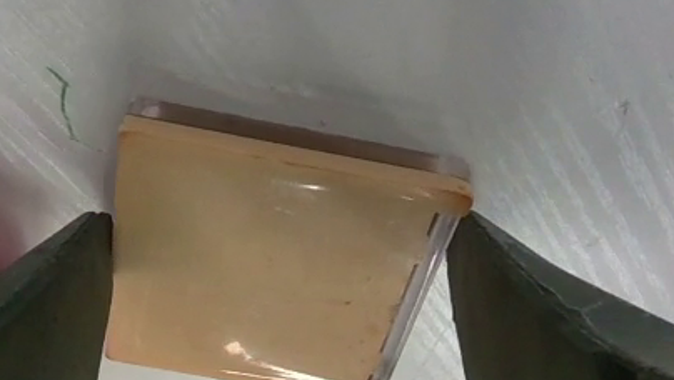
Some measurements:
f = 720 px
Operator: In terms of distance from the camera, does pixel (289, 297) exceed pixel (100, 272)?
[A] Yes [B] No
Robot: [A] Yes
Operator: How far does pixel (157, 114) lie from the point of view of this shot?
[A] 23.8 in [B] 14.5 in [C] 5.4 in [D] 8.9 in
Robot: [C] 5.4 in
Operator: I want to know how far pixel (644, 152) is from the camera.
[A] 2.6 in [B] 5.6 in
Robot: [B] 5.6 in
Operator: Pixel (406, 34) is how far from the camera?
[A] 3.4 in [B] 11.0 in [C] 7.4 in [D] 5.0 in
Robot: [D] 5.0 in
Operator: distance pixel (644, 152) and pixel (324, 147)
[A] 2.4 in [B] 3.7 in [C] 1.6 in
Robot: [A] 2.4 in
